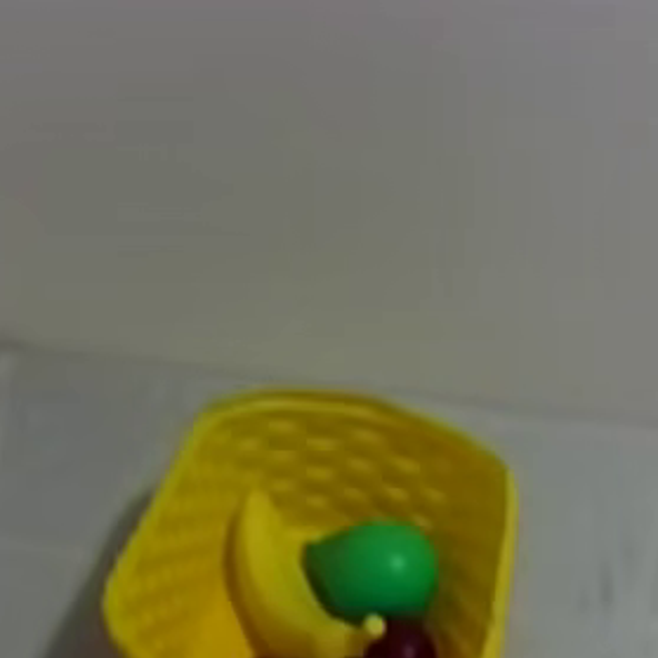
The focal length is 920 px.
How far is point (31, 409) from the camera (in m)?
0.696
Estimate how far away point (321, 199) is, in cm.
65.2
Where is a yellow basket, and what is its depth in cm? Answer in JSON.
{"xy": [352, 461], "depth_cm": 57.6}
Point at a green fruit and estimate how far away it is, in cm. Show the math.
Position in the image: (369, 562)
Edge pixels: (310, 576), (435, 566)
Apparent size = sqrt((435 - 310)^2 + (576 - 566)^2) = 125 px
Actual size: about 7.4 cm
Distance = focal length * actual size / apparent size = 920 * 7.4 / 125 = 54.5 cm
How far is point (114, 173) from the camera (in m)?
0.660
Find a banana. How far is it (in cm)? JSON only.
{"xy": [298, 635], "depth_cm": 52.7}
